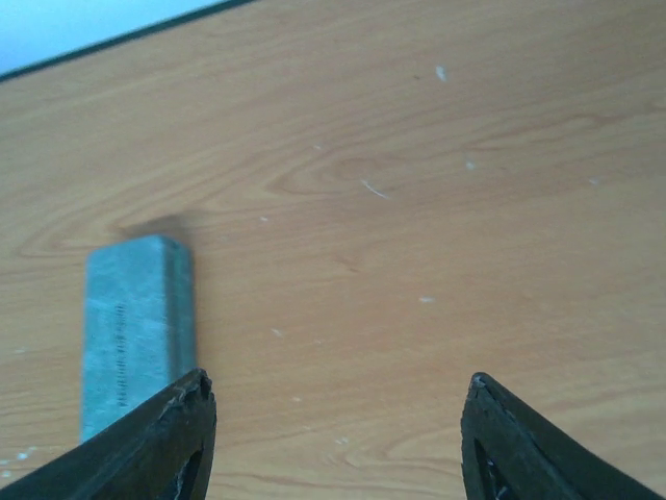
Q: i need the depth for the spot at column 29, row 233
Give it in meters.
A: 0.360 m.
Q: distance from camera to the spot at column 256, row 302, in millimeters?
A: 292 mm.
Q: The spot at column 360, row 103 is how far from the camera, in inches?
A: 12.5 in.
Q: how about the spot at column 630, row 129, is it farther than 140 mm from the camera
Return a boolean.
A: True
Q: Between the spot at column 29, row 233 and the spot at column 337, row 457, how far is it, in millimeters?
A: 328 mm.
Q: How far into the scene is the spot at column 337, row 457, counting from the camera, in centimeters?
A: 25.1 cm.
